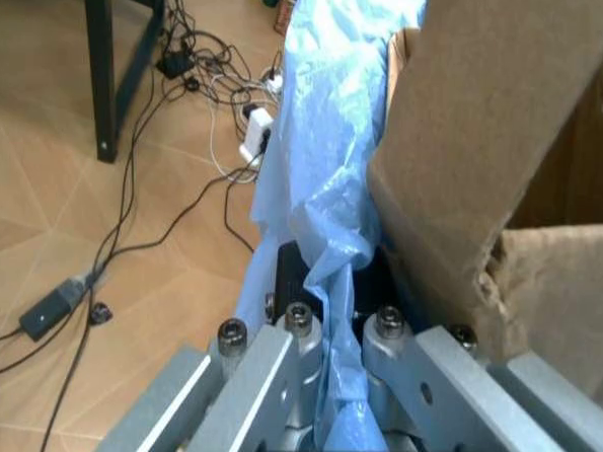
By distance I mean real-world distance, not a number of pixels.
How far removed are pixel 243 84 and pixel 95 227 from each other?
0.921 meters

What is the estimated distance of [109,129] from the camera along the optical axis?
1.064 meters

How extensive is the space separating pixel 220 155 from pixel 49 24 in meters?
0.855

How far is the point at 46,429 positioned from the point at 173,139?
0.843 m

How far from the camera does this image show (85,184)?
42.01 inches

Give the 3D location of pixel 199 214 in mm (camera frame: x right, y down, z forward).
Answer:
(-363, -30, 1168)

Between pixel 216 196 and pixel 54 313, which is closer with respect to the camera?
pixel 54 313

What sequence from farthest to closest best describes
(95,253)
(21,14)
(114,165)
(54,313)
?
(21,14) → (114,165) → (95,253) → (54,313)

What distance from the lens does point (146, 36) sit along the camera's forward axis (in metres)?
1.461

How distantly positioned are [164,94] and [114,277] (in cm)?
72.0

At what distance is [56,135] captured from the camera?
112.7cm

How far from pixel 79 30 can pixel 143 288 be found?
1.045m

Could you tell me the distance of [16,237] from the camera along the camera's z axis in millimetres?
909

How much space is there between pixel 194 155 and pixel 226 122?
0.239 meters

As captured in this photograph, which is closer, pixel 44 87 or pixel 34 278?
pixel 34 278

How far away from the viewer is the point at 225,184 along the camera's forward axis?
4.211ft

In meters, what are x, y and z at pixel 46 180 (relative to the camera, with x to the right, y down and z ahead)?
(-0.806, -0.107, 1.026)

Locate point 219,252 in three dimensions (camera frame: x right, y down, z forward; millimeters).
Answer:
(-279, 69, 1118)

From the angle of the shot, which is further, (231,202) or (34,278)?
(231,202)

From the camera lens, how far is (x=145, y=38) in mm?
1453

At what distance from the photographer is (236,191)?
50.73 inches

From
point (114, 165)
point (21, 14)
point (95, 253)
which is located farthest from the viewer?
point (21, 14)

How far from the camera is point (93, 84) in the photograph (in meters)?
0.967
